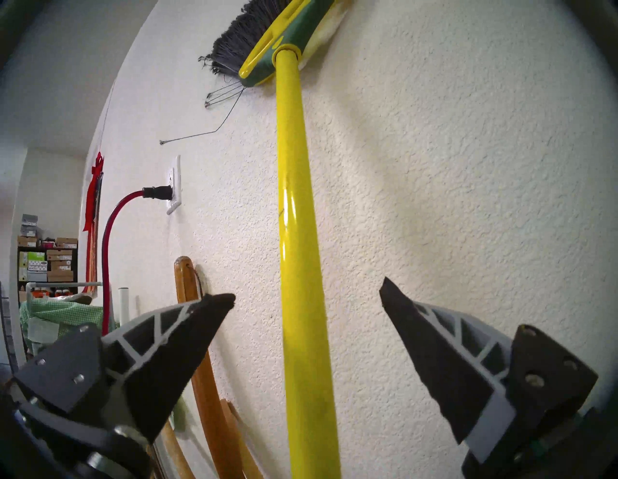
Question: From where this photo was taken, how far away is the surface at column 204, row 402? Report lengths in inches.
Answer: roughly 10.6 in

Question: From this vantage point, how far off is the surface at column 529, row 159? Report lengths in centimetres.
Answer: roughly 13.7 cm

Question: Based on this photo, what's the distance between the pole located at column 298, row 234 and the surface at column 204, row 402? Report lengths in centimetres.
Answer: roughly 27.5 cm

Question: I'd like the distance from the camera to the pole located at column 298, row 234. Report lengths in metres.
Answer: roughly 0.150 m

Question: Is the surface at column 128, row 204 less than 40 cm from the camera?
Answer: no

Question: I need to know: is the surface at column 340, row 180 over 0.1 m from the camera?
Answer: yes

